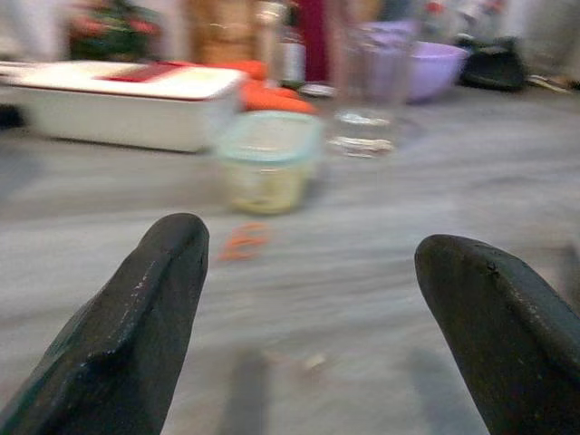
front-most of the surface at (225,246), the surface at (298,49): The surface at (225,246).
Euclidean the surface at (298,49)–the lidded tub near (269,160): 35.5 cm.
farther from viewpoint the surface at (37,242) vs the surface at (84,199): The surface at (84,199).
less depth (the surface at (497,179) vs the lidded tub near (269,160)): The lidded tub near (269,160).
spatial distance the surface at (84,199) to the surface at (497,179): 31.8 cm.
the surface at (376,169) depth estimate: 31.3 cm.
